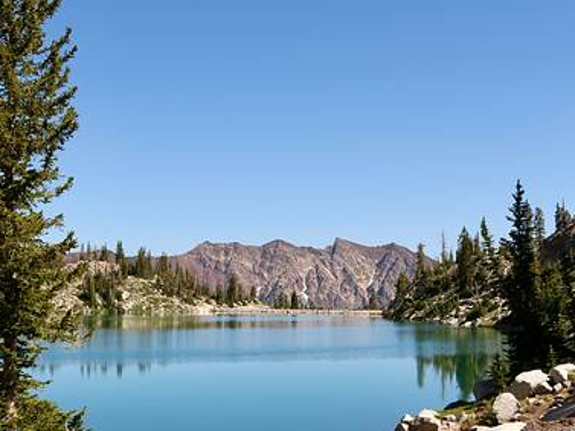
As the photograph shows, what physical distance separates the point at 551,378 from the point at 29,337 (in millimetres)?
21755

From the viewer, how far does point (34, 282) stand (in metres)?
22.6

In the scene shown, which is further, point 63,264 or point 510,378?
point 510,378

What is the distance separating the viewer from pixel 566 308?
5873 centimetres

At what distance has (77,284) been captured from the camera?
24366 millimetres

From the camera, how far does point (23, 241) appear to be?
22.4 metres

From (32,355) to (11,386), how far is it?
112cm

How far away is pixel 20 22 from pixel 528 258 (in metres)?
48.6

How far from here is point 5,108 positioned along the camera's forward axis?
76.2 ft

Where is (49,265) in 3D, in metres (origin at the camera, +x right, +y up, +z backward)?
(-7.74, -1.64, -23.25)

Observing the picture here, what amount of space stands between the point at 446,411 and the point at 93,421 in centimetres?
2509

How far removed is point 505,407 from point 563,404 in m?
2.42

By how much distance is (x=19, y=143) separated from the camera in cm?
2307

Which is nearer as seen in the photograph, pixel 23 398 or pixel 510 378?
pixel 23 398

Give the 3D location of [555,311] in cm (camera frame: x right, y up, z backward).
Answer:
(1962, -706, -5320)

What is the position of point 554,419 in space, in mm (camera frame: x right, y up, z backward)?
(6755, -5186, -18300)

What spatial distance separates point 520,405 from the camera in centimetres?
2803

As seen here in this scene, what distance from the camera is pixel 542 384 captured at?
30.5 meters

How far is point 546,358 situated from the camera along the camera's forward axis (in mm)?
46993

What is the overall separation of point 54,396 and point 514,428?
48445 millimetres
